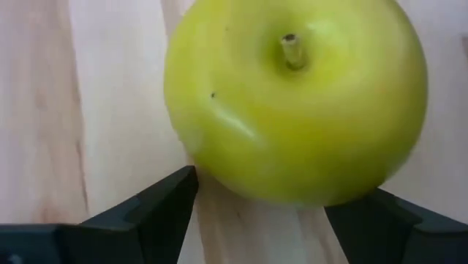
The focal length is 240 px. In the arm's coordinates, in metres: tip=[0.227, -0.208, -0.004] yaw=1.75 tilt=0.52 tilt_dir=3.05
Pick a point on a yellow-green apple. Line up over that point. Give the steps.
Yellow-green apple: pixel (297, 103)
Spot straight below the gripper: (257, 175)
Error right in the image ≈ -0.003 m
Error up in the image ≈ 0.019 m
Image right, in the arm's axes = (cos(yaw), sin(yaw)) = (cos(1.75), sin(1.75)) = (-0.178, 0.984)
Image up, in the arm's axes = (-sin(yaw), cos(yaw)) = (-0.984, -0.178)
Move = error right × image right + error up × image up = -0.003 × (-0.178, 0.984) + 0.019 × (-0.984, -0.178) = (-0.018, -0.006) m
New position = tip + move = (0.227, -0.208) + (-0.018, -0.006) = (0.209, -0.214) m
Length of the move = √((-0.018)² + (-0.006)²) = 0.019 m
Lined up already (within 0.02 m)? 0.019 < 0.02, so yes
